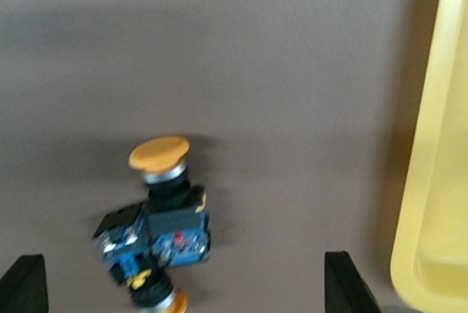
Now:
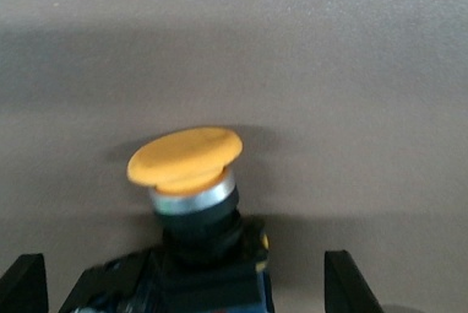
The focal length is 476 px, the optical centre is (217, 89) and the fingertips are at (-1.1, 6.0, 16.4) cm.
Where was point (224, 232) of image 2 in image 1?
[180, 191]
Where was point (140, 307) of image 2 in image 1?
[137, 230]
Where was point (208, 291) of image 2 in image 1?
[172, 222]
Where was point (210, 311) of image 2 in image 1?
[173, 231]
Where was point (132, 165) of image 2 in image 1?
[131, 158]
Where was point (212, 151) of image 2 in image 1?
[173, 150]
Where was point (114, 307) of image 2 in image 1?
[123, 231]
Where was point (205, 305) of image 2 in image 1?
[171, 228]
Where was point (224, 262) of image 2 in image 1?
[181, 207]
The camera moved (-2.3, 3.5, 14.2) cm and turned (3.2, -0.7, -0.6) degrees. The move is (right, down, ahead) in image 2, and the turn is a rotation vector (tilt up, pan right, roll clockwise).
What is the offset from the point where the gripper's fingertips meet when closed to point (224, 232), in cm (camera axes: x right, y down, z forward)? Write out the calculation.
In image 1: (180, 191)
Lens distortion: small
Corrected for the turn = (180, 191) rotated by (-3.2, 0.7, 0.6) degrees = (184, 219)
Shift in x = 184 - 224 = -40 px
Pixels from centre = 184 - 217 = -33 px
Depth = (focal length * move right - pixels from centre * move ahead) / shift = (476 * (-2.3) - (-33) * 14.2) / (-40) = (-1094.8 - (-468.6)) / (-40) = -626.2 / (-40) = 15.7 cm
Right of the camera = (x - centre x) * depth / focal length = (224 - 217) * 15.7 / 476 = 0.2 cm
Down from the camera = (y - centre y) * depth / focal length = (232 - 89) * 15.7 / 476 = 4.7 cm
Offset = (right, down, depth) - fingertips = (0.2, 4.7, 15.7) - (-1.1, 6.0, 16.4) = (1.3, -1.3, -0.7) cm
If I closed now, would that point be between the fingertips? maybe
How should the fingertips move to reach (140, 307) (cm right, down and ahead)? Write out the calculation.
In image 1: (137, 230)
Lens distortion: small
Corrected for the turn = (137, 230) rotated by (-3.2, 0.7, 0.6) degrees = (140, 258)
Shift in y = 258 - 307 = -49 px
Pixels from centre = 258 - 89 = 169 px
Depth = (focal length * move down - pixels from centre * move ahead) / shift = (476 * 3.5 - 169 * 14.2) / (-49) = (1666 - 2399.8) / (-49) = -733.8 / (-49) = 15.0 cm
Right of the camera = (x - centre x) * depth / focal length = (140 - 217) * 15.0 / 476 = -2.4 cm
Down from the camera = (y - centre y) * depth / focal length = (307 - 89) * 15.0 / 476 = 6.9 cm
Offset = (right, down, depth) - fingertips = (-2.4, 6.9, 15.0) - (-1.1, 6.0, 16.4) = (-1.3, 0.9, -1.4) cm
If I closed now, would that point be between the fingertips? yes
